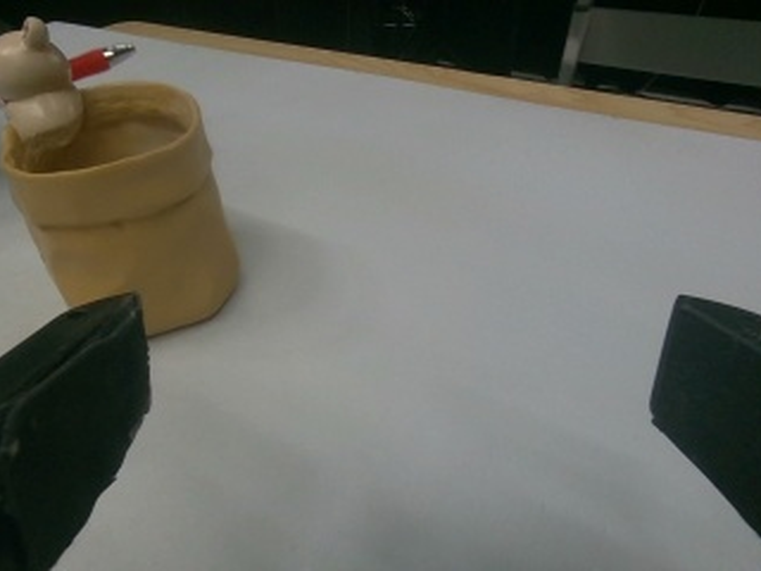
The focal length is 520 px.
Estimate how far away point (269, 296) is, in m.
0.223
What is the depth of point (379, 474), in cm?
16.0
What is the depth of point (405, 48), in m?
1.763
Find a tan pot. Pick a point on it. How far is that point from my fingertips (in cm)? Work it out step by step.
Where the fingertips would meet: at (387, 315), depth ≈ 11.2 cm
Tan pot: at (117, 198), depth ≈ 16.0 cm
Forward = object depth - fingertip depth = 16.0 - 11.2 = 4.8 cm
Right of the fingertips ≈ -8.0 cm
Down from the fingertips ≈ -3.3 cm
Total distance = √(forward² + right² + down²) = √(4.8² + (-8.0)² + (-3.3)²) = 9.9 cm
